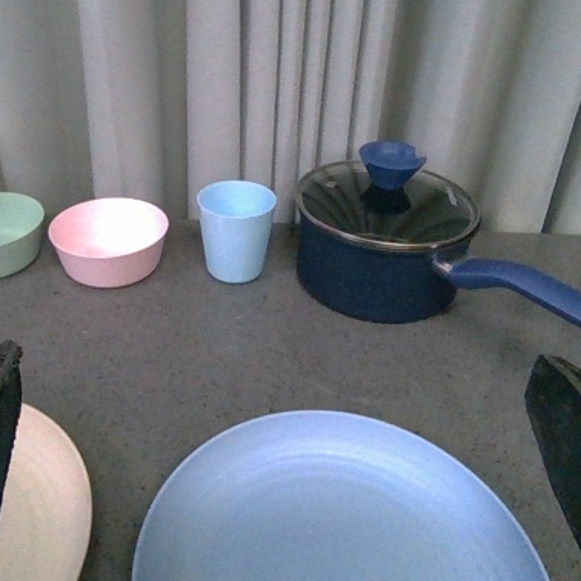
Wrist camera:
fingertip-to-dark blue saucepan lateral offset: right 14 centimetres
sideways offset of the cream plate at (39, 551) from fingertips: left 11 centimetres
distance from camera to the dark blue saucepan: 52 centimetres
gripper centering move for the light blue plate at (298, 503): right 4 centimetres, then down 27 centimetres
required vertical fingertip shift to the cream plate at (39, 551), wrist frame: down 26 centimetres
